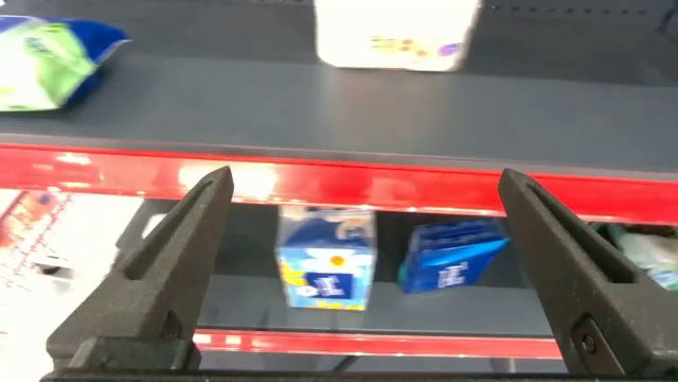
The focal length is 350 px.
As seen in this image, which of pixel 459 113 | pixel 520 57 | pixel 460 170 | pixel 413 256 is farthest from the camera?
pixel 413 256

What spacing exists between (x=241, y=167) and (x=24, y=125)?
194 mm

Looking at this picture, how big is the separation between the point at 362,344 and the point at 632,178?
476 millimetres

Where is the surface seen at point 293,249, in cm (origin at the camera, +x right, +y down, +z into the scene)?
(-5.9, 8.5, 48.9)

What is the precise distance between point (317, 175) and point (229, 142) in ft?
0.265

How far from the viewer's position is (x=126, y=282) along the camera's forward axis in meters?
0.076

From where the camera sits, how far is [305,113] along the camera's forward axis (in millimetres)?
326

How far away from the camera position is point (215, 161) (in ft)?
0.927

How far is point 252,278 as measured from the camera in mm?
673

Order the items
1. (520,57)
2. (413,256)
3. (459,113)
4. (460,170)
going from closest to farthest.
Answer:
(460,170)
(459,113)
(520,57)
(413,256)

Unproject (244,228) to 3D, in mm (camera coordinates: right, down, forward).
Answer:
(-197, 84, 748)

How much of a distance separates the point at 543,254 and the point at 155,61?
16.27 inches

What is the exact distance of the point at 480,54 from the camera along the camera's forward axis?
1.361ft

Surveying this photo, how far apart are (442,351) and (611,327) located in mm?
622

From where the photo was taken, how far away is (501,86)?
14.61 inches

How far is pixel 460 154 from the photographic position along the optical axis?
11.74 inches

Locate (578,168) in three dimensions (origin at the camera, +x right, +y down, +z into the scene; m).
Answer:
(0.204, -0.018, 0.292)

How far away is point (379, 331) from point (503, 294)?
25.7 centimetres

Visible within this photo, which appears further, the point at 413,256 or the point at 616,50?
the point at 413,256

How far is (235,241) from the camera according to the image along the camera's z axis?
2.382ft

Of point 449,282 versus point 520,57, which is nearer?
point 520,57

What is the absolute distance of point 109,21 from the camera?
0.446 metres
